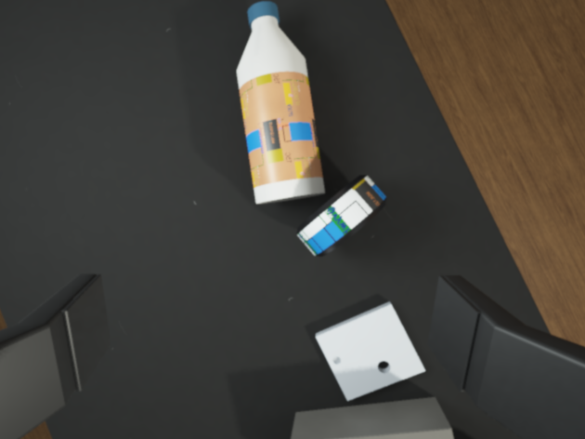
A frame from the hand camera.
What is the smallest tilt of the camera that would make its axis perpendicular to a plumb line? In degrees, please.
roughly 83°

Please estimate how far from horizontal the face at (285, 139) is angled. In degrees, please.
roughly 12°

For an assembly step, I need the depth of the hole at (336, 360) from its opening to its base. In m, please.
roughly 0.003 meters

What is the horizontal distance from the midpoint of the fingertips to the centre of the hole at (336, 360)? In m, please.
roughly 0.131 meters

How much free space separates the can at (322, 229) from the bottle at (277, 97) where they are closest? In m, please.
roughly 0.009 meters

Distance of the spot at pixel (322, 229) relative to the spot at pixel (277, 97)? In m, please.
roughly 0.125 meters

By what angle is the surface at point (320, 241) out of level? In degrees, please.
roughly 40°

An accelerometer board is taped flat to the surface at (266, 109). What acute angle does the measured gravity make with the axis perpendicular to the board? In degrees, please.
roughly 9°

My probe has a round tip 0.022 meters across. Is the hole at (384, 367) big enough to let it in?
no

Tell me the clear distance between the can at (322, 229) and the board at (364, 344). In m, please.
roughly 0.080 meters

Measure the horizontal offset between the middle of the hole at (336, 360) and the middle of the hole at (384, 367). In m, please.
roughly 0.047 meters

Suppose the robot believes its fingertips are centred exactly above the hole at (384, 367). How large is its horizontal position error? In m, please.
roughly 0.149 meters

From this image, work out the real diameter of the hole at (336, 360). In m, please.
roughly 0.008 meters

